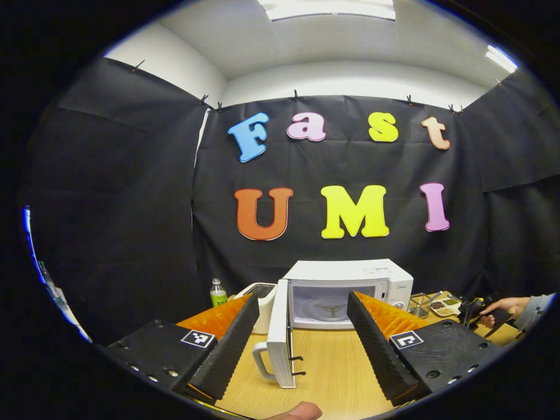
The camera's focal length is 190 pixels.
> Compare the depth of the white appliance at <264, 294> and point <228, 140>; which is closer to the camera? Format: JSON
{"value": "white appliance at <264, 294>"}
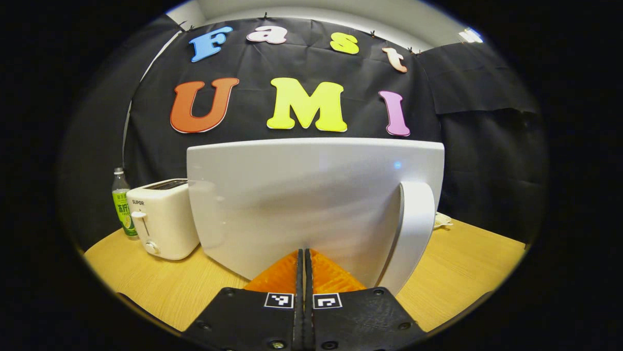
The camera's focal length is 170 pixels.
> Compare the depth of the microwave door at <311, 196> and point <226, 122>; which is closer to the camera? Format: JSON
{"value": "microwave door at <311, 196>"}
